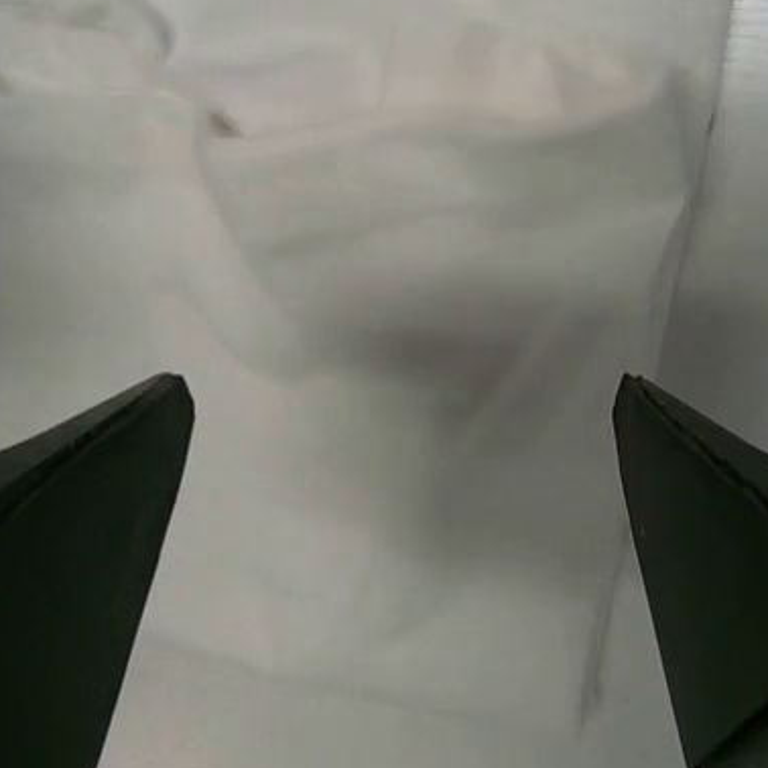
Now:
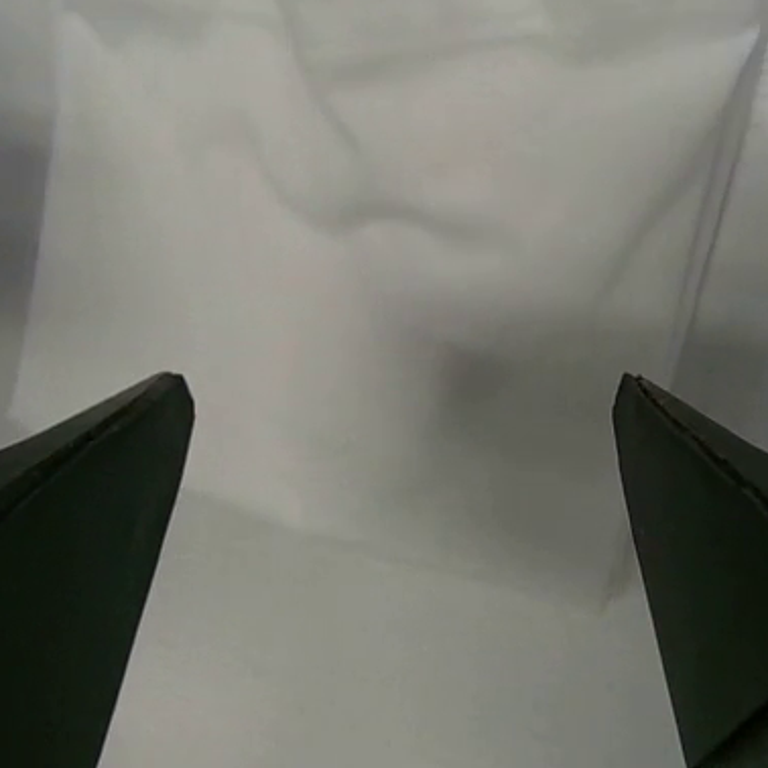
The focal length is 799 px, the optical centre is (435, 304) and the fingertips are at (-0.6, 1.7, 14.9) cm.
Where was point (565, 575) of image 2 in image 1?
[538, 698]
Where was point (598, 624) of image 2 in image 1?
[574, 743]
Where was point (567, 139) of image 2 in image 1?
[504, 300]
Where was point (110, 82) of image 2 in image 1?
[39, 236]
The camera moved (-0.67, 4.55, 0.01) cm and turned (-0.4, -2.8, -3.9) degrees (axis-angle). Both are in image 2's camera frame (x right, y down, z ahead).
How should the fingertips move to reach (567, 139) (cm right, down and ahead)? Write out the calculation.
Match in image 1: (504, 300)
Lens distortion: small
With the camera's turn undone = (504, 300) rotated by (0.4, 2.8, 3.9) degrees = (544, 300)
Disparity in y = 300 - 139 = 161 px
Pixels from centre = 300 - 304 = -4 px
Depth = (focal length * move down - pixels from centre * move ahead) / disparity = (799 * 4.55 - (-4) * 0.01) / 161 = (3635.45 - (-0.04)) / 161 = 3635.49 / 161 = 22.6 cm
Right of the camera = (x - centre x) * depth / focal length = (567 - 435) * 22.6 / 799 = 3.7 cm
Down from the camera = (y - centre y) * depth / focal length = (139 - 304) * 22.6 / 799 = -4.7 cm
From the fingertips = (right, down, depth) - fingertips = (3.7, -4.7, 22.6) - (-0.6, 1.7, 14.9) = (4.3, -6.4, 7.7) cm
Is that point where the fingertips would close? no
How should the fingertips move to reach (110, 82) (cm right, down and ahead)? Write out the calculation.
Match in image 1: (39, 236)
Lens distortion: small
With the camera's turn undone = (39, 236) rotated by (0.4, 2.8, 3.9) degrees = (92, 207)
Disparity in y = 207 - 82 = 125 px
Pixels from centre = 207 - 304 = -97 px
Depth = (focal length * move down - pixels from centre * move ahead) / disparity = (799 * 4.55 - (-97) * 0.01) / 125 = (3635.45 - (-0.97)) / 125 = 3636.42 / 125 = 29.1 cm
Right of the camera = (x - centre x) * depth / focal length = (110 - 435) * 29.1 / 799 = -11.8 cm
Down from the camera = (y - centre y) * depth / focal length = (82 - 304) * 29.1 / 799 = -8.1 cm
From the fingertips = (right, down, depth) - fingertips = (-11.8, -8.1, 29.1) - (-0.6, 1.7, 14.9) = (-11.2, -9.8, 14.2) cm
Is that point where the fingertips would close? no
